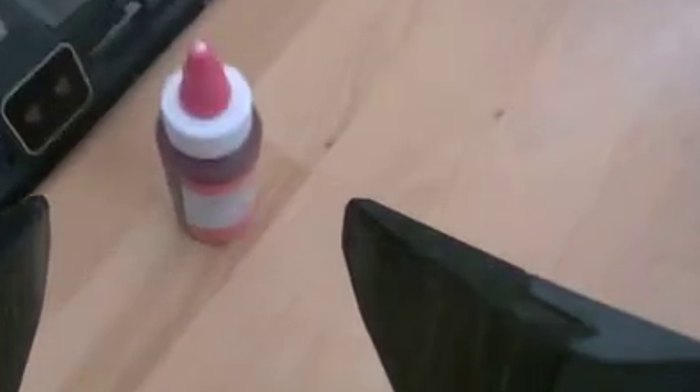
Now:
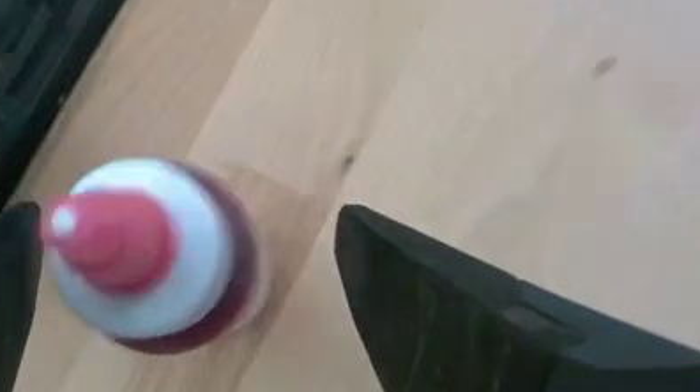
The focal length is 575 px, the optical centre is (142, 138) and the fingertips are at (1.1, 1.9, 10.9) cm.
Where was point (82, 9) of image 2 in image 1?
[162, 21]
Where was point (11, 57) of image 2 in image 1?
[110, 38]
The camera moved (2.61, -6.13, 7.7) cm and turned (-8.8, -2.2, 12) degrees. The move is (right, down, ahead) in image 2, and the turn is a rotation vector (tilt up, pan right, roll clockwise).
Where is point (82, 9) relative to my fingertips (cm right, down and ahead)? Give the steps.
Same point in image 1: (162, 21)
Lens distortion: small
With the camera's turn undone = (162, 21) rotated by (8.8, 2.2, -12) degrees = (150, -78)
Parallax in y = -78 - 9 = -87 px
Pixels from centre = -78 - 138 = -216 px
Depth = (focal length × move down - pixels from centre × move ahead) / parallax = (575 × (-6.13) - (-216) × 7.7) / (-87) = (-3524.75 - (-1663.2)) / (-87) = -1861.55 / (-87) = 21.4 cm
Right of the camera = (x - centre x) × depth / focal length = (82 - 142) × 21.4 / 575 = -2.2 cm
Down from the camera = (y - centre y) × depth / focal length = (9 - 138) × 21.4 / 575 = -4.8 cm
Offset = (right, down, depth) - fingertips = (-2.2, -4.8, 21.4) - (1.1, 1.9, 10.9) = (-3.3, -6.7, 10.5) cm
Would closing now pinch that exact spot? no
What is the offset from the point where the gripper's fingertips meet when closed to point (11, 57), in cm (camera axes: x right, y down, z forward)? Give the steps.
Same point in image 1: (110, 38)
Lens distortion: small
With the camera's turn undone = (110, 38) rotated by (8.8, 2.2, -12) degrees = (101, -48)
Parallax in y = -48 - 57 = -105 px
Pixels from centre = -48 - 138 = -186 px
Depth = (focal length × move down - pixels from centre × move ahead) / parallax = (575 × (-6.13) - (-186) × 7.7) / (-105) = (-3524.75 - (-1432.2)) / (-105) = -2092.55 / (-105) = 19.9 cm
Right of the camera = (x - centre x) × depth / focal length = (11 - 142) × 19.9 / 575 = -4.5 cm
Down from the camera = (y - centre y) × depth / focal length = (57 - 138) × 19.9 / 575 = -2.8 cm
Offset = (right, down, depth) - fingertips = (-4.5, -2.8, 19.9) - (1.1, 1.9, 10.9) = (-5.6, -4.7, 9.0) cm
Would closing now pinch that exact spot? no
